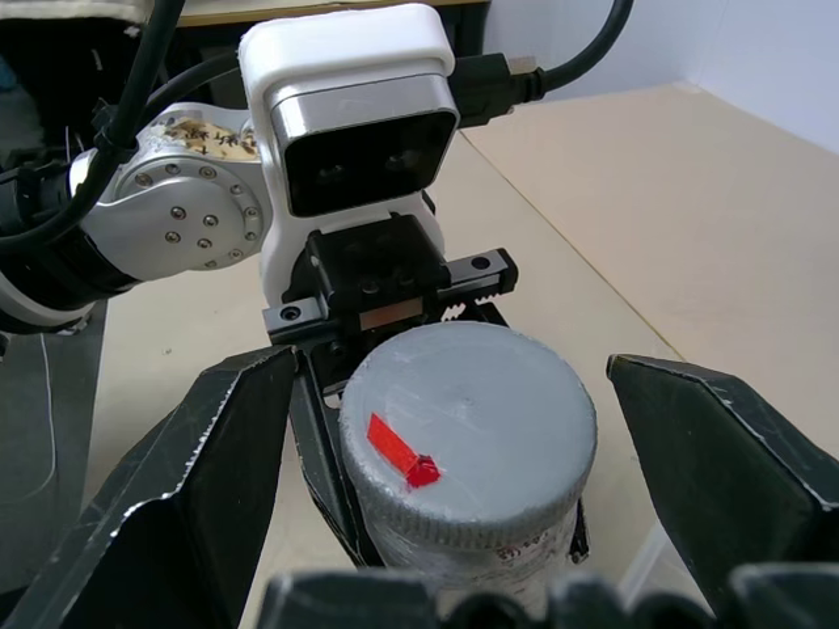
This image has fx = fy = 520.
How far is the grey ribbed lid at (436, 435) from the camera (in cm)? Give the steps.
Actual span ≈ 4.6 cm
Endpoints: (342, 435), (595, 435)
Span in pixels = 595 - 342 = 253 px
Distance from the camera = focal length × actual span / span in pixels = 520 × 4.6 / 253 = 9.5 cm
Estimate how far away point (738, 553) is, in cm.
6.8
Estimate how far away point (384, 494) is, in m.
0.086
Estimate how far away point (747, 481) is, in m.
0.066
